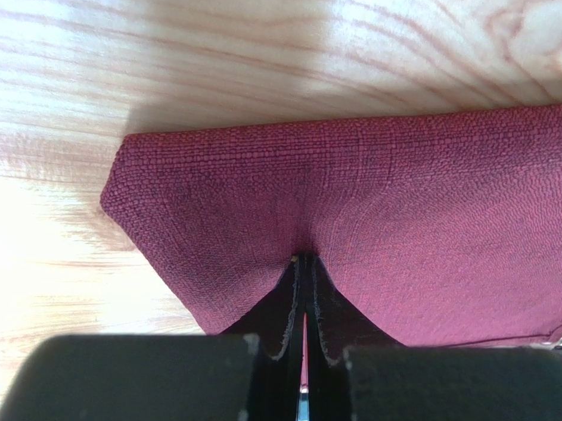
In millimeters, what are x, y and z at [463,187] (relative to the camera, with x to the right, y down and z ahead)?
(56, -7, 115)

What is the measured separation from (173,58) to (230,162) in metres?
0.027

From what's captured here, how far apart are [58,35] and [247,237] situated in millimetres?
71

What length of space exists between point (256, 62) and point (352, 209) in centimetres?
5.6

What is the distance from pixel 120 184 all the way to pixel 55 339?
0.070m

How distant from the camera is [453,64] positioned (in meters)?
0.085

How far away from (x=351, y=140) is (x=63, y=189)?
7.6 centimetres

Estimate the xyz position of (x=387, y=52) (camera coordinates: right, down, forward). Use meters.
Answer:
(0.023, -0.034, 0.081)

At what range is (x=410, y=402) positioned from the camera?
0.095 feet

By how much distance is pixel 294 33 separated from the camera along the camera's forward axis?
0.076 m

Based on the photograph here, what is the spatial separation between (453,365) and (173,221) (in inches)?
3.65

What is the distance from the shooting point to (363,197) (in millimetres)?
114

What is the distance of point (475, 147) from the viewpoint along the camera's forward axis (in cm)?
10.2

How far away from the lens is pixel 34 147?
92mm

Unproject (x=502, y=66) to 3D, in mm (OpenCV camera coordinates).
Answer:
(52, -34, 87)

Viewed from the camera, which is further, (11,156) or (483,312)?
(483,312)

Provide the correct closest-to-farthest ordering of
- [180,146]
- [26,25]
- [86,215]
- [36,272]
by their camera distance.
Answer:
[26,25], [180,146], [86,215], [36,272]

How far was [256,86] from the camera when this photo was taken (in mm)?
85

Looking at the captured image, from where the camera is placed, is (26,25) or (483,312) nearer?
(26,25)

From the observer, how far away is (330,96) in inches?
3.50

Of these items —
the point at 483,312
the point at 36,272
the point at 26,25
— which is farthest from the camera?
the point at 483,312

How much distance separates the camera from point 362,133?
96mm

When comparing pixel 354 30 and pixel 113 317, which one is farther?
pixel 113 317
